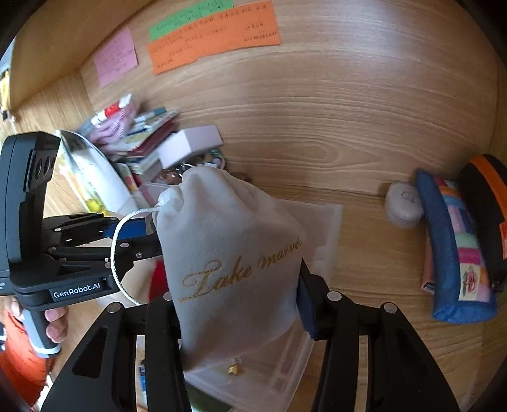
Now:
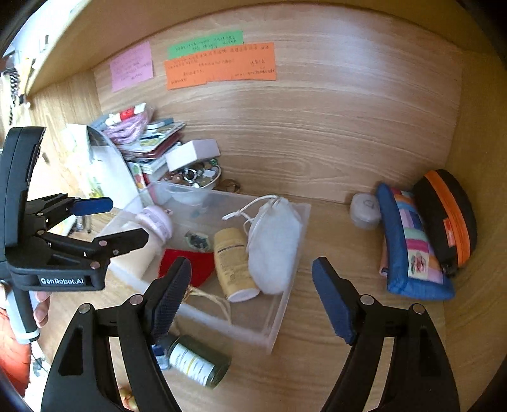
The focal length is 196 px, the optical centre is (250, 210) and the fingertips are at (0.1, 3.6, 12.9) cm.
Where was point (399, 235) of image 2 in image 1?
[449, 243]
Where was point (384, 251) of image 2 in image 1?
[429, 259]
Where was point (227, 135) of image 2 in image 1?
[229, 118]
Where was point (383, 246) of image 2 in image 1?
[426, 252]
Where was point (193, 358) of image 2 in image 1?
out of view
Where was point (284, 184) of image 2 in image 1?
[304, 174]
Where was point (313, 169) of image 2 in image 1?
[338, 153]
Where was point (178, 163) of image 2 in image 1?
[171, 158]
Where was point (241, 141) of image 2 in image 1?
[247, 125]
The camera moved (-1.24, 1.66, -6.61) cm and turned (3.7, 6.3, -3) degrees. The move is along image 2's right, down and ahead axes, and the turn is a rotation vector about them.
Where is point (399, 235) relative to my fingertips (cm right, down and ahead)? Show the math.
In image 1: (449, 243)
Lens distortion: too large to triangulate
Depth ≈ 19.5 cm
Right of the camera ≈ 18.8 cm
Down from the camera ≈ 3.2 cm
Offset = (right, down, depth) − fingertips = (18.8, 3.2, 19.5) − (0.1, 3.6, 12.9) = (18.7, -0.4, 6.6) cm
Is that point where the fingertips would close? no
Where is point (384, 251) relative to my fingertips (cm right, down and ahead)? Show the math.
In image 1: (429, 259)
Lens distortion: too large to triangulate
Depth ≈ 23.0 cm
Right of the camera ≈ 19.3 cm
Down from the camera ≈ 5.8 cm
Offset = (right, down, depth) − fingertips = (19.3, 5.8, 23.0) − (0.1, 3.6, 12.9) = (19.2, 2.2, 10.1) cm
Is that point where the fingertips would close? no
